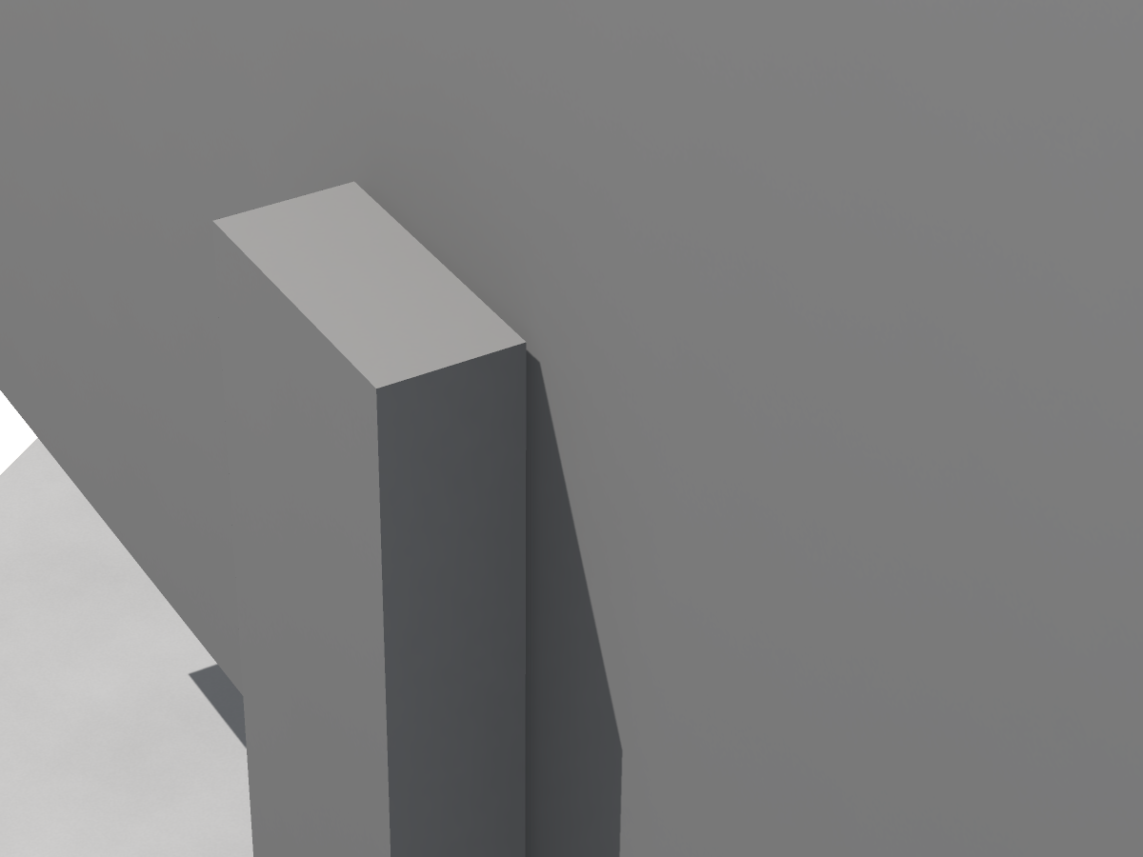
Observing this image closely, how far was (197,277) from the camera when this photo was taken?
576 millimetres

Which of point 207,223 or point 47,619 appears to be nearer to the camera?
point 207,223

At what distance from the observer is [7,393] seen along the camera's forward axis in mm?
710

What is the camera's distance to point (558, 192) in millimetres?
436

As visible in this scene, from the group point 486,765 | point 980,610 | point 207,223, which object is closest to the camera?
point 980,610

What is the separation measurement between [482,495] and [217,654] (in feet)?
0.581

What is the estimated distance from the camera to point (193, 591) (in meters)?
0.632

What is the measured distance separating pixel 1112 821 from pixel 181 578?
31.3 cm

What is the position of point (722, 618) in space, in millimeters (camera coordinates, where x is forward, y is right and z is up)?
(430, 21, -26)

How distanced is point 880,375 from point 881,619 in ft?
0.114

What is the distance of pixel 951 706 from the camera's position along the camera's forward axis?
0.383 metres

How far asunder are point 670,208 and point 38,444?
0.545 metres

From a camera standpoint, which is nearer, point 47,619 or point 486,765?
point 486,765

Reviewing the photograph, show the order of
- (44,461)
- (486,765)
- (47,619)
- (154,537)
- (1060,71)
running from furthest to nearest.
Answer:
(44,461), (47,619), (154,537), (486,765), (1060,71)

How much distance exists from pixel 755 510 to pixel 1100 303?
0.090m

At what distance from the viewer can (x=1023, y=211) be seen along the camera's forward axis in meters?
0.339

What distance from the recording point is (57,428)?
68.3cm

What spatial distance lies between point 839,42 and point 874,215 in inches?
0.82

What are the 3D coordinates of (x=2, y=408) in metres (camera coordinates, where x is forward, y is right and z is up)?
(2.355, -0.434, 0.016)

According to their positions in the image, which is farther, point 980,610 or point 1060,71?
point 980,610

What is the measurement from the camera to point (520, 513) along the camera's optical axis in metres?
0.473

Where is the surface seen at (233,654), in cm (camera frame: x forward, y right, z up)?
(62.1, -6.8, -4.6)

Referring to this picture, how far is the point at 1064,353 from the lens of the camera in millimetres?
340
